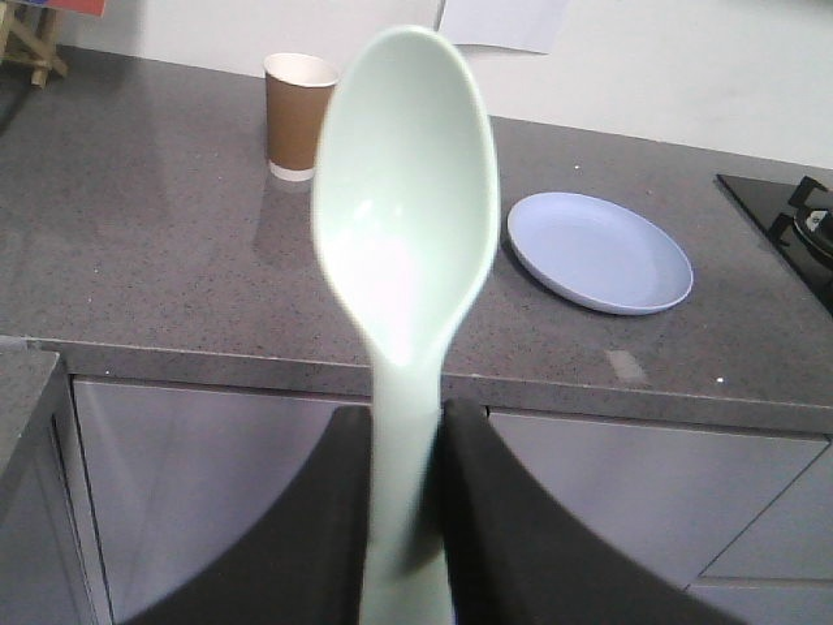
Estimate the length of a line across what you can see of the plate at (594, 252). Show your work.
Actual span ≈ 22.0 cm
Opposite edges: (509, 218), (689, 290)
Apparent span = √((689 - 509)² + (290 - 218)²) = 194 px
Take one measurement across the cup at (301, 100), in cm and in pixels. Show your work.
Actual span ≈ 14.9 cm
Opposite edges: (301, 54), (301, 180)
Apparent span = 180 - 54 = 126 px
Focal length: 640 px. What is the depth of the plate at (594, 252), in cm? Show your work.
Depth = focal length · actual span / apparent span = 640 · 22.0 / 194 = 72.6 cm
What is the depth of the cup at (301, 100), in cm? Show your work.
Depth = focal length · actual span / apparent span = 640 · 14.9 / 126 = 75.7 cm
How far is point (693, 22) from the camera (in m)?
1.009
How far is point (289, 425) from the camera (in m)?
0.641
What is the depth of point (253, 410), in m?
0.624
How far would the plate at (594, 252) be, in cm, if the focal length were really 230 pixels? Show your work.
Depth = focal length · actual span / apparent span = 230 · 22.0 / 194 = 26.1 cm
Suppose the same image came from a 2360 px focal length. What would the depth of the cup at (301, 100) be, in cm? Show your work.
Depth = focal length · actual span / apparent span = 2360 · 14.9 / 126 = 279.1 cm
